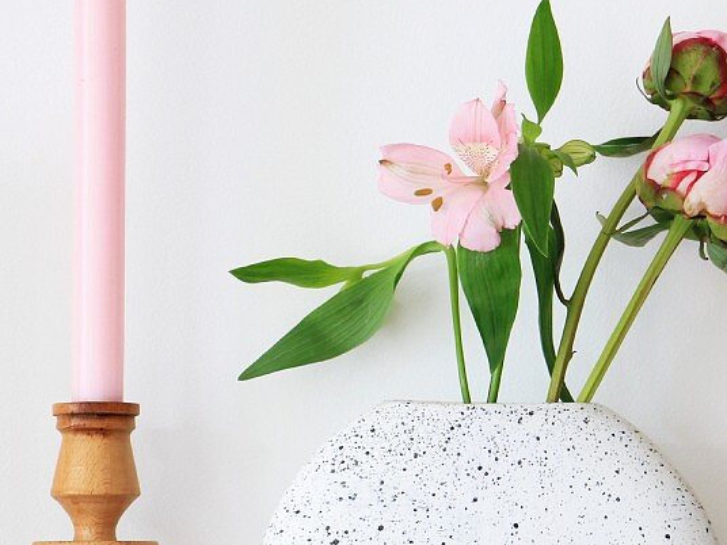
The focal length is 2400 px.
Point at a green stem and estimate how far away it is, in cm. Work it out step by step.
Pixel: (598, 254)
Edges: (545, 397), (677, 99)
Apparent span = sqrt((677 - 545)**2 + (397 - 99)**2) = 326 px
Real span ~ 13.8 cm
Distance = focal length * real span / apparent span = 2400 * 13.8 / 326 = 101.6 cm
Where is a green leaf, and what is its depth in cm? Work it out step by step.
Pixel: (339, 320)
Edges: (239, 378), (441, 246)
Apparent span = sqrt((441 - 239)**2 + (378 - 246)**2) = 241 px
Real span ~ 10.5 cm
Distance = focal length * real span / apparent span = 2400 * 10.5 / 241 = 104.6 cm
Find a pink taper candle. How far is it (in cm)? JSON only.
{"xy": [101, 114], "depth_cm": 103.0}
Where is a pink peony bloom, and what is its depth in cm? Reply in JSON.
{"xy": [720, 190], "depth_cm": 99.1}
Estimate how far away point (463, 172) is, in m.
1.015
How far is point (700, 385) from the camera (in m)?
1.074
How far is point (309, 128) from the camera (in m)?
1.099
